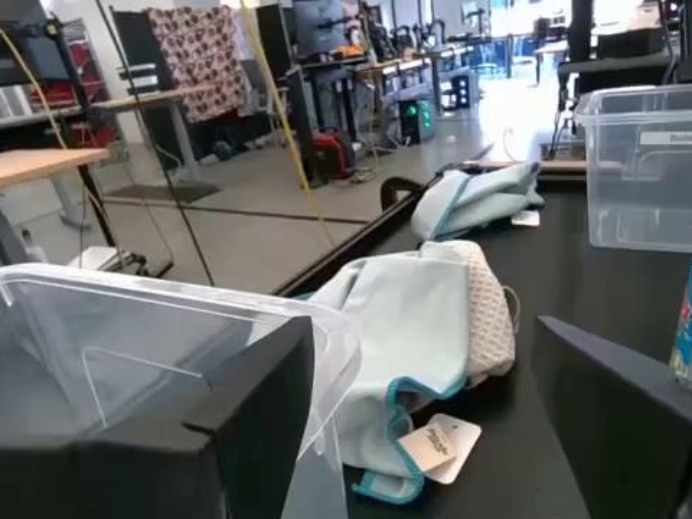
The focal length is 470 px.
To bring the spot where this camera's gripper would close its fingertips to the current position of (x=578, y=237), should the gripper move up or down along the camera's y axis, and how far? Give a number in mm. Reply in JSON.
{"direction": "up", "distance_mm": 47}

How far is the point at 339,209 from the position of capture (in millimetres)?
3096

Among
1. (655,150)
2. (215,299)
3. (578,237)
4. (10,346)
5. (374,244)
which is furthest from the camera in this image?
(374,244)

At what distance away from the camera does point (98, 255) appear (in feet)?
8.555

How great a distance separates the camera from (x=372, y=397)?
0.269m

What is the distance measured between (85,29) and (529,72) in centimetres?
373.6

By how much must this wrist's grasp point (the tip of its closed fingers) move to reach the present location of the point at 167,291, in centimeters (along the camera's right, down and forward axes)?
(-9.9, -0.5, 11.2)

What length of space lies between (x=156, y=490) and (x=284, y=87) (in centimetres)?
376.6

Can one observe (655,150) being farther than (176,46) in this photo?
No

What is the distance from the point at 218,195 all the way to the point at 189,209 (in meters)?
0.327

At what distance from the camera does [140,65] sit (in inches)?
143.95

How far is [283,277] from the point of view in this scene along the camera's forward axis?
2.353 meters

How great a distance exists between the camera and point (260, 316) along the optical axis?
0.194 m

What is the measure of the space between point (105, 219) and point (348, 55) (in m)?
2.130

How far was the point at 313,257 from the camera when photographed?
8.236ft

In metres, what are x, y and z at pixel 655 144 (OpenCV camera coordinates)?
(0.301, -0.112, 0.432)

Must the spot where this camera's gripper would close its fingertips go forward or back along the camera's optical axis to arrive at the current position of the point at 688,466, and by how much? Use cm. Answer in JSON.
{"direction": "back", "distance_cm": 5.2}

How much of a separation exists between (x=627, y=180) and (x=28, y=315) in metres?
0.518

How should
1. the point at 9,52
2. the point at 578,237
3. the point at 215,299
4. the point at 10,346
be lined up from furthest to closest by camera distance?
the point at 9,52
the point at 578,237
the point at 10,346
the point at 215,299

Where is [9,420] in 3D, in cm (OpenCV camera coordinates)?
(-20.7, 9.9, 30.0)

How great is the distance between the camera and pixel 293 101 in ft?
11.595

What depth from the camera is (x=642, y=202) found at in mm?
462

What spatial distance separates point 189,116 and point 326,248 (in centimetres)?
227.8

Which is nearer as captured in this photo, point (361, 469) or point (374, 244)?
point (361, 469)

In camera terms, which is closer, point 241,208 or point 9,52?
point 9,52

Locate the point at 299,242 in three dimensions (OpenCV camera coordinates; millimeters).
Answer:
(-262, -94, 2709)

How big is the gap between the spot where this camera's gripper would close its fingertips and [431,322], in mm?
220
